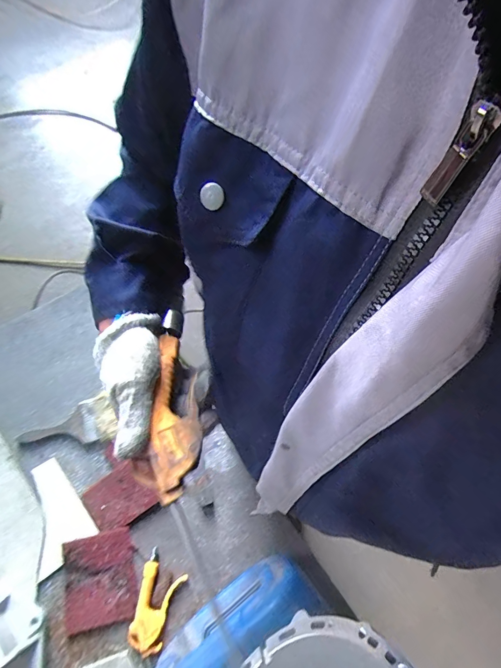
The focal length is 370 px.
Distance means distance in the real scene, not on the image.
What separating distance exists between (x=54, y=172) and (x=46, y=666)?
2034mm

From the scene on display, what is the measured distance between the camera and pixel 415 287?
0.446 feet

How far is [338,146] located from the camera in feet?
0.483

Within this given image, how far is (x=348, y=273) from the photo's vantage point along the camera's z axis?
0.167m

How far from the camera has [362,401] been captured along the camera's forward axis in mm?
154

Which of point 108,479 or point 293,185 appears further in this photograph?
point 108,479

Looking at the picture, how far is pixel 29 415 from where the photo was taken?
82.1 cm

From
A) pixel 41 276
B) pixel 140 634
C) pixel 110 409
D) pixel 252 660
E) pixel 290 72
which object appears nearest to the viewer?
pixel 290 72

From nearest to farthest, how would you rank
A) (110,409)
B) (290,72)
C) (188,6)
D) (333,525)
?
(290,72), (188,6), (333,525), (110,409)

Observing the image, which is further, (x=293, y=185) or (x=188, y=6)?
(x=188, y=6)

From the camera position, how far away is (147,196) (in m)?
0.339

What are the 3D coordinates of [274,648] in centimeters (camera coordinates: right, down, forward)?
(3.0, 40.3, 47.1)

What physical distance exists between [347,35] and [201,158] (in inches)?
3.45

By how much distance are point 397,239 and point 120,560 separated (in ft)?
2.658

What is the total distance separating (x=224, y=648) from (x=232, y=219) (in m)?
0.583

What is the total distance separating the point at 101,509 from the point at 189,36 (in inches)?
31.88

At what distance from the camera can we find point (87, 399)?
836 millimetres

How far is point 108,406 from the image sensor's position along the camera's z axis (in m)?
0.823

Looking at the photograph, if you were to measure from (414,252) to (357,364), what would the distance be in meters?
0.051

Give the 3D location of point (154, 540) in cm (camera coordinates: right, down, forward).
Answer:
(-19.4, 42.0, 74.6)

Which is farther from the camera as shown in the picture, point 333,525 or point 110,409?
point 110,409

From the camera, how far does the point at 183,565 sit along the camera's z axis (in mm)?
737

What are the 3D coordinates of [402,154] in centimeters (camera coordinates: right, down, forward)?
(5.7, -6.8, 13.9)
